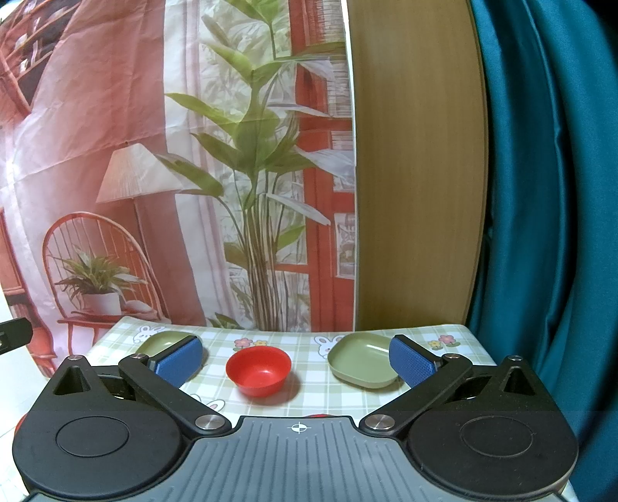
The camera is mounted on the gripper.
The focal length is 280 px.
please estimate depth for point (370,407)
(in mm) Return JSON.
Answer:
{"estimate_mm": 435}
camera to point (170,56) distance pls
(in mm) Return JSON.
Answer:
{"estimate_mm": 454}
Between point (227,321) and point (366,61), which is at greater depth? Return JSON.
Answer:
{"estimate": "point (227,321)"}
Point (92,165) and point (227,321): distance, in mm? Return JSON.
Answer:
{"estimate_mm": 542}
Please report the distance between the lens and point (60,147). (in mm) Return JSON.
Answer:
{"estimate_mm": 511}
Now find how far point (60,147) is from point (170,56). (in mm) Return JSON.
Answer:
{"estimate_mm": 373}
